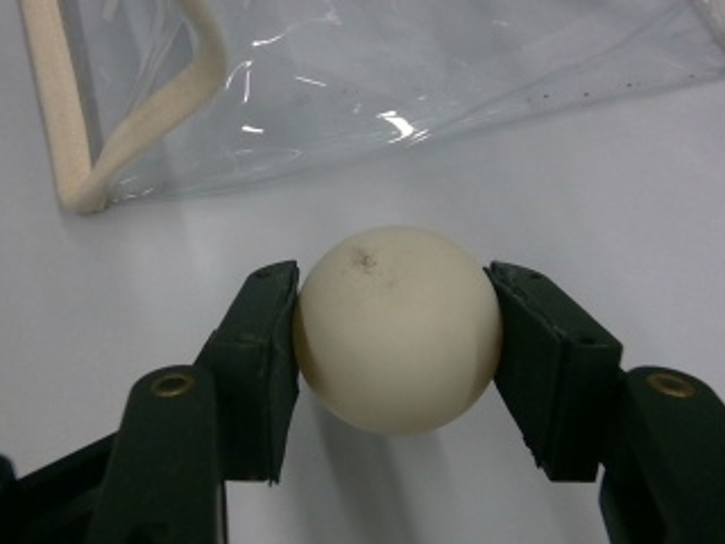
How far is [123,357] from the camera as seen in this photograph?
0.128 metres

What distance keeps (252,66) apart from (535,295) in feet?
0.425

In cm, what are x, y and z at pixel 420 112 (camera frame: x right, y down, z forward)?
(1.9, -5.3, 16.5)

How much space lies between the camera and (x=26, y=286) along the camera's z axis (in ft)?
0.432

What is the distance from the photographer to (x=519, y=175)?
159mm

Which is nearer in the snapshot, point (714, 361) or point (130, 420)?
point (130, 420)

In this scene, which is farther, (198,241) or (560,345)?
(198,241)

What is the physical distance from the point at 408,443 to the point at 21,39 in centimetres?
17.8

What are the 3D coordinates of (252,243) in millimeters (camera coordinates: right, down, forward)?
(-32, -8, 142)

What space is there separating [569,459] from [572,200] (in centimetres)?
10.6

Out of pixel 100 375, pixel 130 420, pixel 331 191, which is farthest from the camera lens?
pixel 331 191

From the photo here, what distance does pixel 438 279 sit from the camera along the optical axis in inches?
2.70

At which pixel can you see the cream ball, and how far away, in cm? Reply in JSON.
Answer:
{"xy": [395, 329], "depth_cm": 6.5}

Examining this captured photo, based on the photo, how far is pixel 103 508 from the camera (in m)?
0.046

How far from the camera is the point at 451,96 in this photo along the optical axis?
0.553 ft

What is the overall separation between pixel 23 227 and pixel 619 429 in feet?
0.502

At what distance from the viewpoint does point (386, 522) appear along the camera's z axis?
0.120 meters

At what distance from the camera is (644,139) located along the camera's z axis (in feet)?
0.556
